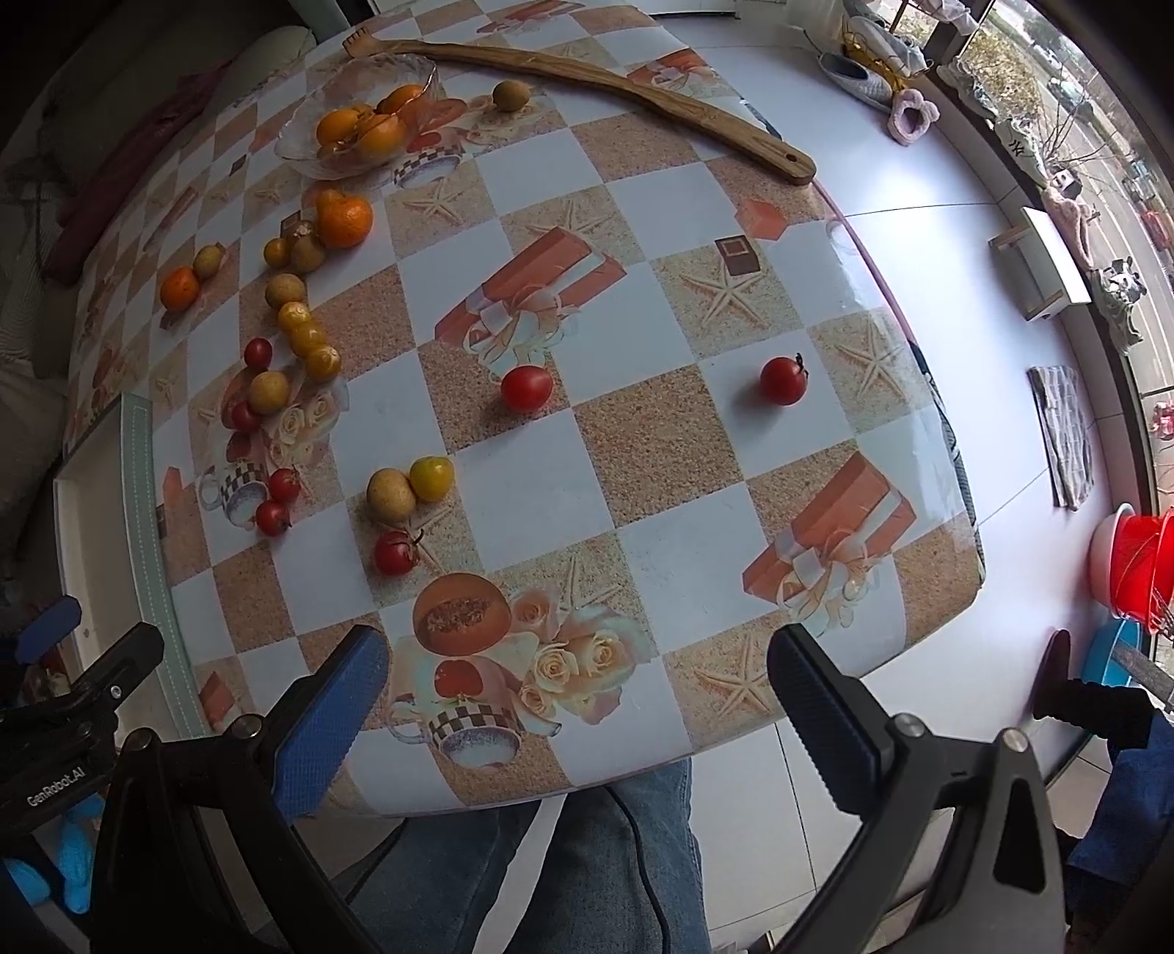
**Question:** Suppose the wrist-camera picture is spun 180 degrees. Of the red tomato at <527, 385> or the long wooden back-scratcher at <780, 157>, which ends up closer to the image's bottom?
A. the red tomato
B. the long wooden back-scratcher
**Answer:** B. the long wooden back-scratcher

**Question:** If the camera had to dodge the long wooden back-scratcher at <780, 157>, which way should it dodge, right or left?
A. right
B. left
**Answer:** B. left

**Question:** Imagine looking back at the camera from the far side of the scene. Would the red tomato at <527, 385> be on your right or left compared to the long wooden back-scratcher at <780, 157>?
A. left
B. right
**Answer:** B. right

**Question:** Rotate this image 180 degrees: would the long wooden back-scratcher at <780, 157> then appear higher than the red tomato at <527, 385>?
A. yes
B. no
**Answer:** B. no

